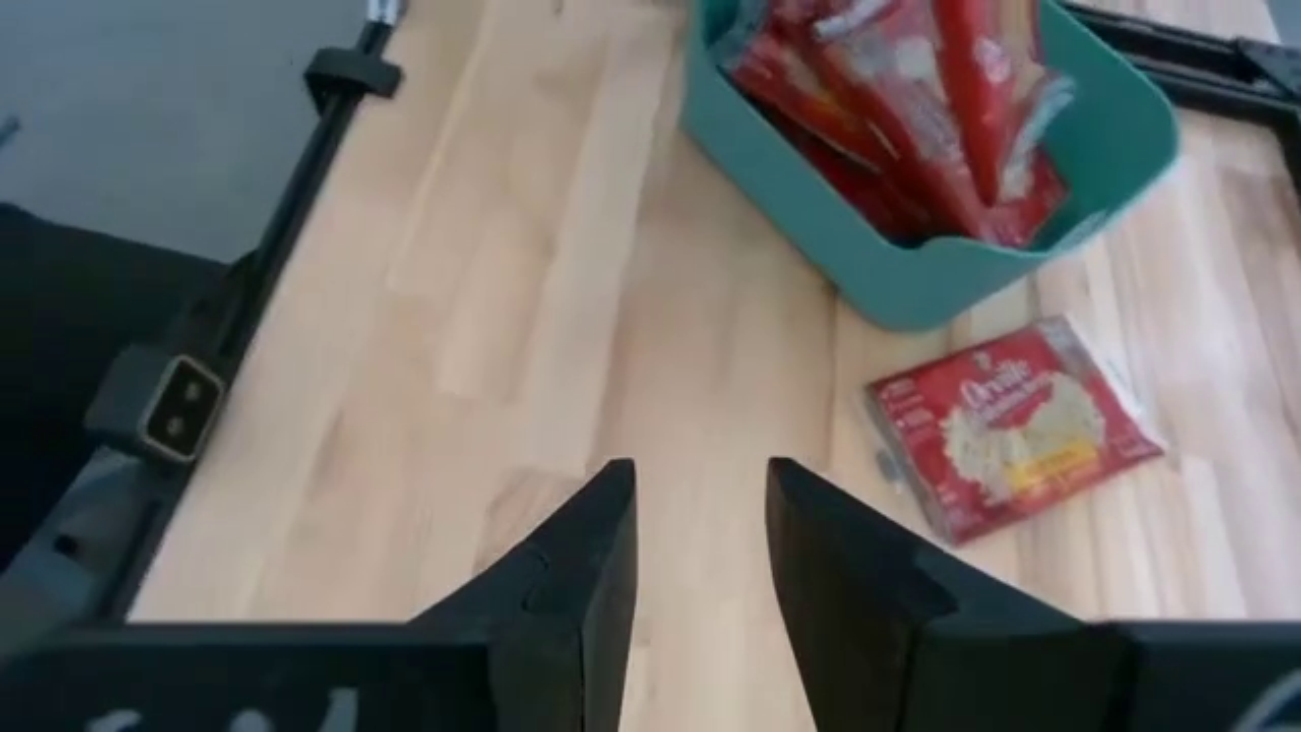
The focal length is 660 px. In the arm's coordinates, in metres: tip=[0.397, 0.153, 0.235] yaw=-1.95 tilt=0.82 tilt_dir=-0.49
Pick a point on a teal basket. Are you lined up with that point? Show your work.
Teal basket: at (909, 287)
Spot straight below the gripper: (606, 621)
Error right in the image ≈ 0.161 m
Error up in the image ≈ 0.172 m
Image right, in the arm's axes = (cos(yaw), sin(yaw)) = (cos(-1.95), sin(-1.95)) = (-0.370, -0.929)
Image up, in the arm's axes = (-sin(yaw), cos(yaw)) = (0.929, -0.370)
Move = error right × image right + error up × image up = 0.161 × (-0.370, -0.929) + 0.172 × (0.929, -0.370) = (0.100, -0.213) m
Target = tip + move = (0.397, 0.153) + (0.100, -0.213) = (0.497, -0.060) m
Length of the move = √(0.100² + (-0.213)²) = 0.235 m
Lined up (within 0.02 m)? 0.235 ≥ 0.02, so no
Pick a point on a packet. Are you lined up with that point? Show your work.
Packet: at (1009, 423)
Spot straight below the gripper: (606, 621)
Error right in the image ≈ 0.237 m
Error up in the image ≈ 0.111 m
Image right, in the arm's axes = (cos(yaw), sin(yaw)) = (cos(-1.95), sin(-1.95)) = (-0.370, -0.929)
Image up, in the arm's axes = (-sin(yaw), cos(yaw)) = (0.929, -0.370)
Move = error right × image right + error up × image up = 0.237 × (-0.370, -0.929) + 0.111 × (0.929, -0.370) = (0.015, -0.261) m
Target = tip + move = (0.397, 0.153) + (0.015, -0.261) = (0.412, -0.108) m
Length of the move = √(0.015² + (-0.261)²) = 0.261 m
Lined up (within 0.02 m)? 0.261 ≥ 0.02, so no
